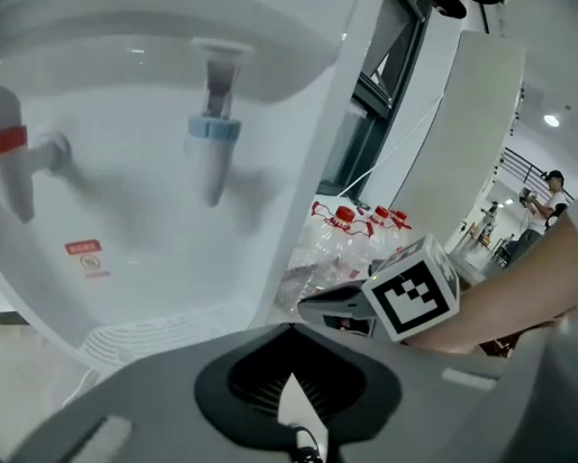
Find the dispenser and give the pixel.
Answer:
(117, 227)

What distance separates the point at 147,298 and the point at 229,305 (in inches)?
4.39

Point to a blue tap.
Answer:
[211, 130]

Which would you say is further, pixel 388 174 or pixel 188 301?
pixel 388 174

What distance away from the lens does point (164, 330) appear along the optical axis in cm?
17.0

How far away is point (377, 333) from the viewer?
0.468ft

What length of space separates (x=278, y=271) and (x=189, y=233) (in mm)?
112

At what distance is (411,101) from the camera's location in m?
0.784

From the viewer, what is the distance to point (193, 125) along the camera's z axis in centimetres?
7.9

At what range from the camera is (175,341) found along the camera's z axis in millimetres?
170

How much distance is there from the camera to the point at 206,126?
0.261 ft

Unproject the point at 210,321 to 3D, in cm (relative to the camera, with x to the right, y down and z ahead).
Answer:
(-10.9, 12.4, 20.5)

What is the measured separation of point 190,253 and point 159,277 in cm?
4.5

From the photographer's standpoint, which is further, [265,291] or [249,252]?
[265,291]

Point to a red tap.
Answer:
(6, 150)

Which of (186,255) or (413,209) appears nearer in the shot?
(186,255)

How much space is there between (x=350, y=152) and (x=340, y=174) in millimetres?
191

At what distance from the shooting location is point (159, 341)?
160 millimetres

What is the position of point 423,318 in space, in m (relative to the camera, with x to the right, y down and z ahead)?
(0.110, 0.070, 0.106)

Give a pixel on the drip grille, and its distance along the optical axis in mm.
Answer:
(150, 333), 160 mm

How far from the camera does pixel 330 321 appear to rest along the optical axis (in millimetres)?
186
